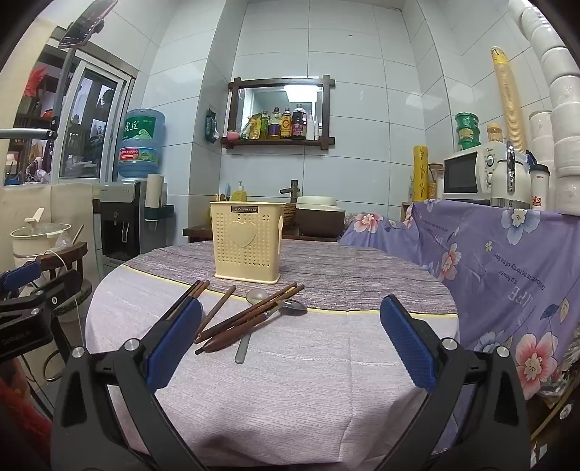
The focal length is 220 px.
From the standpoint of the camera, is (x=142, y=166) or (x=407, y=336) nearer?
(x=407, y=336)

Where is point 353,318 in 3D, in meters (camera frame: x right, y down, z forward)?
(0.088, 0.119, 0.291)

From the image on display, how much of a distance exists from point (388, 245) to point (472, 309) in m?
0.482

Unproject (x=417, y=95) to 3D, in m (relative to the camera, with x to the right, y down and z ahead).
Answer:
(0.946, -1.041, 1.235)

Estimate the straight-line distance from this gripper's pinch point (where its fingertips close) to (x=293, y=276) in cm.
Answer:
34.0

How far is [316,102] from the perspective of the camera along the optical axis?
135.0 cm

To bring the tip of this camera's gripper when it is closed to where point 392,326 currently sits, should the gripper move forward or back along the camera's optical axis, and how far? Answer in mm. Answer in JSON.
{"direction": "back", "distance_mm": 38}

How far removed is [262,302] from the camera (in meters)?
0.315

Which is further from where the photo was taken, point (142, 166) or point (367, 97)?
point (367, 97)

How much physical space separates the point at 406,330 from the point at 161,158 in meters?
1.393

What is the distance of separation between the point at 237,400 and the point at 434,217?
1.100 metres

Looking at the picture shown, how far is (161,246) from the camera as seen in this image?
3.690 ft

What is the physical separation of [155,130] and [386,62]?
1.676 meters

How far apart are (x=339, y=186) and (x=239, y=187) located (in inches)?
25.97

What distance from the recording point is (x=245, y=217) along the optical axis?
403mm

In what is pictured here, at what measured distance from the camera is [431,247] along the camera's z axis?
0.898 meters

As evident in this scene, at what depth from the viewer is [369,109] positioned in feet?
4.287

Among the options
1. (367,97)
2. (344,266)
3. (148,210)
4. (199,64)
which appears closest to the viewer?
(344,266)

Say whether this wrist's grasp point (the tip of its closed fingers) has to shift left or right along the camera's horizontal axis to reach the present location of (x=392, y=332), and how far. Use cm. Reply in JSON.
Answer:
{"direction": "right", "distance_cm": 4.7}

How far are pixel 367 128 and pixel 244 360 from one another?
1.522 m

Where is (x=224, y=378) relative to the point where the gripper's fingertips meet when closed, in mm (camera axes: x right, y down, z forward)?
(-62, 96, 38)

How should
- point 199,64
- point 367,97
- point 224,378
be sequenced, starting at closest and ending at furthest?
point 224,378
point 199,64
point 367,97

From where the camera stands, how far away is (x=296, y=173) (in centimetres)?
143.1

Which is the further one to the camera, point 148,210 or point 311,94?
point 311,94

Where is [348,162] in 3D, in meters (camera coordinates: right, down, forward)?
(0.382, -0.474, 1.382)

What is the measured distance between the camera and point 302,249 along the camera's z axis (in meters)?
0.715

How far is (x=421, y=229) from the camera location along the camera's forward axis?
3.391 ft
